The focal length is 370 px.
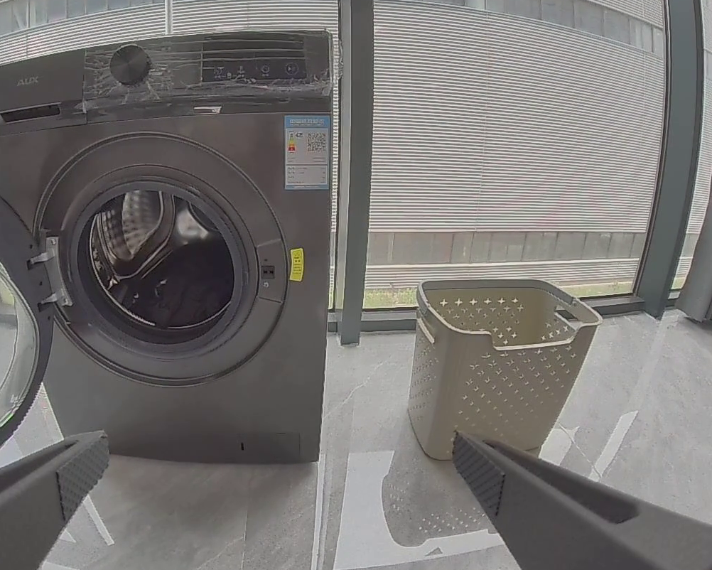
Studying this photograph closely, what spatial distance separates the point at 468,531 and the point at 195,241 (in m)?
0.760

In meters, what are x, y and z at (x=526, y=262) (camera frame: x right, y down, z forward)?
(0.674, -0.078, 1.435)

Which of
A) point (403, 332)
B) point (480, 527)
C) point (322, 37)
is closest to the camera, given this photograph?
point (322, 37)

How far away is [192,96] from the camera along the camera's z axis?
0.436m

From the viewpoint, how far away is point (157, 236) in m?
0.598

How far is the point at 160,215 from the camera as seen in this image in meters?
0.586

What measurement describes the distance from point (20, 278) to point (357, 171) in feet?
2.857

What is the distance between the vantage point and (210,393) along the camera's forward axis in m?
0.644

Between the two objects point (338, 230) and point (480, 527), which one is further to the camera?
point (338, 230)

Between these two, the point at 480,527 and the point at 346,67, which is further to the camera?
the point at 346,67

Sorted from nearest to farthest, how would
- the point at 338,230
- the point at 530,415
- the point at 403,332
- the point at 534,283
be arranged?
the point at 530,415 < the point at 534,283 < the point at 338,230 < the point at 403,332

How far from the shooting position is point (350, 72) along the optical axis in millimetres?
936

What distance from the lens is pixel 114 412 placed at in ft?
2.062

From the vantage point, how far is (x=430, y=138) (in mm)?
1126

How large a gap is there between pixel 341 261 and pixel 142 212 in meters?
0.691

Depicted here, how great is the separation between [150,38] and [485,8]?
106.4cm

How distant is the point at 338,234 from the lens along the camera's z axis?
1171 mm

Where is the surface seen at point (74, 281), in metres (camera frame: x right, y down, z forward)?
(-0.474, 0.003, 0.513)

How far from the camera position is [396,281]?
1333 mm

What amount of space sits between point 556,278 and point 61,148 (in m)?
1.692

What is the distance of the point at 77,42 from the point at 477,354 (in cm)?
142.6

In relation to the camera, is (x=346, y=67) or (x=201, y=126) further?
(x=346, y=67)

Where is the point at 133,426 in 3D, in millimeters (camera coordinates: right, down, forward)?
(-440, 303, 649)
